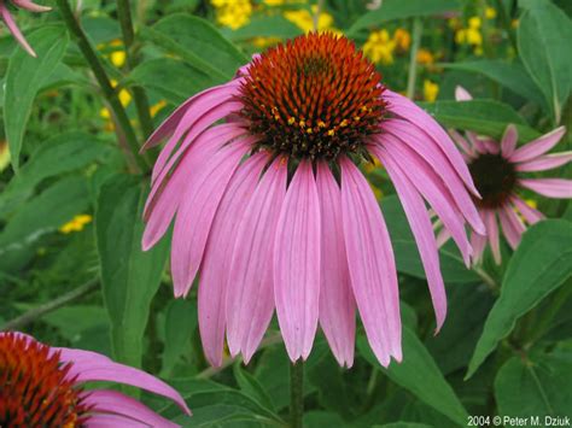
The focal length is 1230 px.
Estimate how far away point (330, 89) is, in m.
0.279
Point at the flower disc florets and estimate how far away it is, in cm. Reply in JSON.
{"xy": [313, 98], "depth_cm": 27.9}
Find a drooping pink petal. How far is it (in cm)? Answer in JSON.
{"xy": [222, 256], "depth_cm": 25.8}
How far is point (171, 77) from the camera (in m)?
0.325
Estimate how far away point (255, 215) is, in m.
0.258
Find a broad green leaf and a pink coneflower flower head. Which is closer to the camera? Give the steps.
Broad green leaf: at (127, 264), depth ≈ 31.0 cm
Pink coneflower flower head: at (302, 200), depth ≈ 25.8 cm
Compare the depths: 25.8 < 31.0
Answer: pink coneflower flower head
